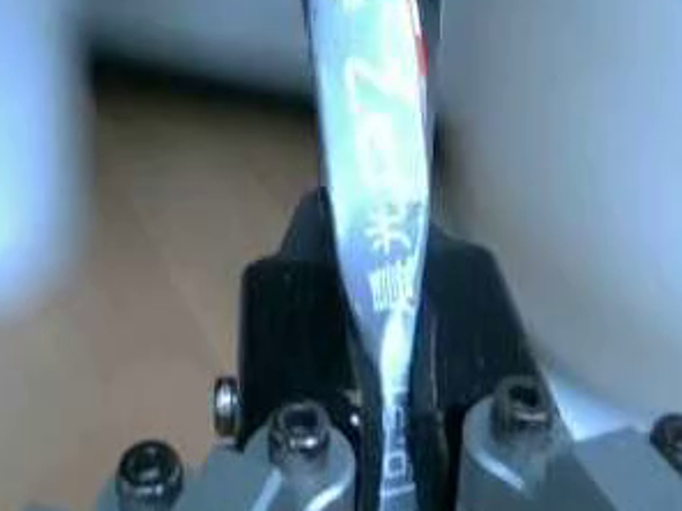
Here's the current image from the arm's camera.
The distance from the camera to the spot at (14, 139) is 66.0cm.
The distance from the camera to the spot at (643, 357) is 44.8cm.
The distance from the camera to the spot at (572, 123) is 44.8cm.
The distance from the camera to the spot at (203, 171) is 97.3cm.
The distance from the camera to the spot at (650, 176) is 41.4cm.
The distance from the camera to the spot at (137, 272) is 79.3cm.
